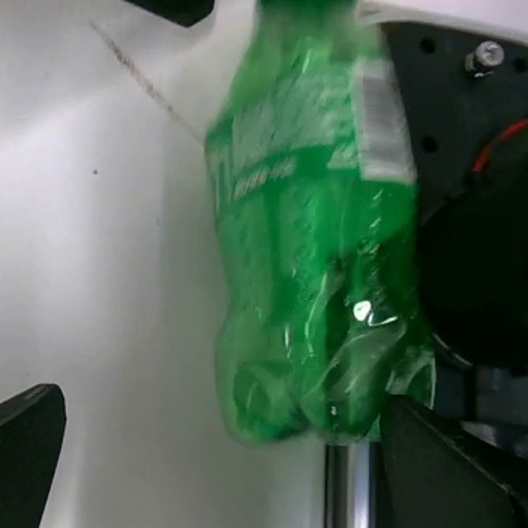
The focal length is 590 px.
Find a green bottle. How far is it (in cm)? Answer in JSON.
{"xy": [324, 333], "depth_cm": 13.7}
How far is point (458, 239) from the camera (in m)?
0.137
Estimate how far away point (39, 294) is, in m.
0.185
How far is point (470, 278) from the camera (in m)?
0.143
